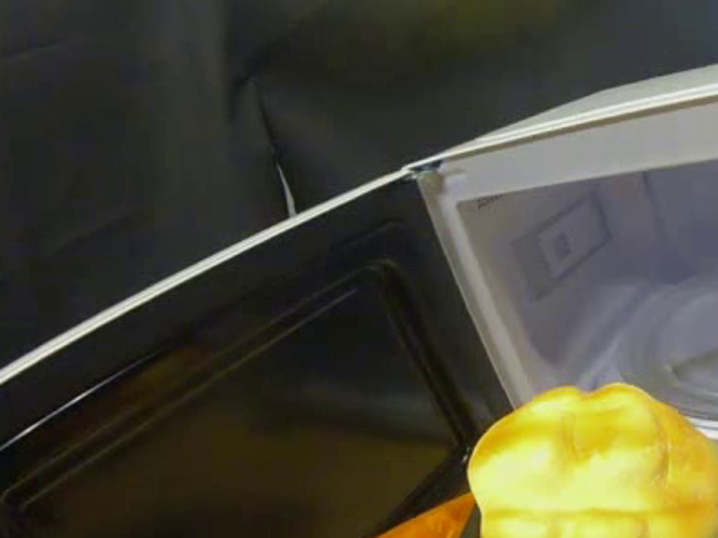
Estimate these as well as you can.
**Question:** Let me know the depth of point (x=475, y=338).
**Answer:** 34.7 centimeters

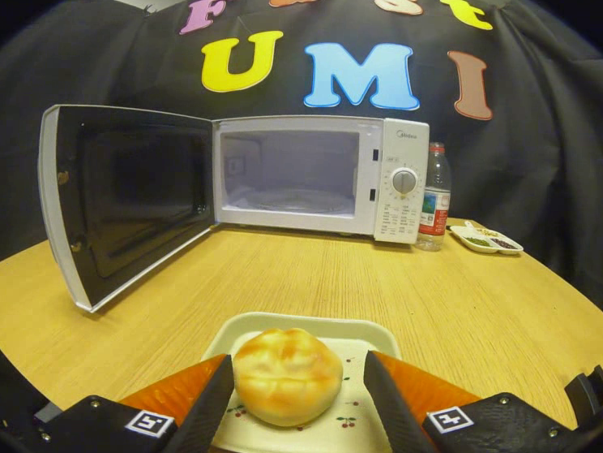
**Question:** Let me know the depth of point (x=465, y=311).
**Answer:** 25.2 centimeters

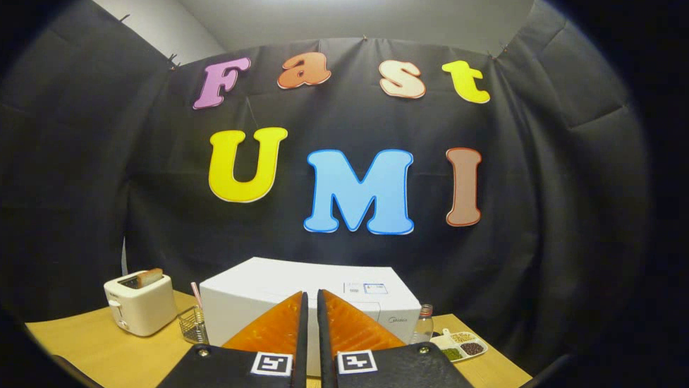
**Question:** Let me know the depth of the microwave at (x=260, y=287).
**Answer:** 36.5 centimeters

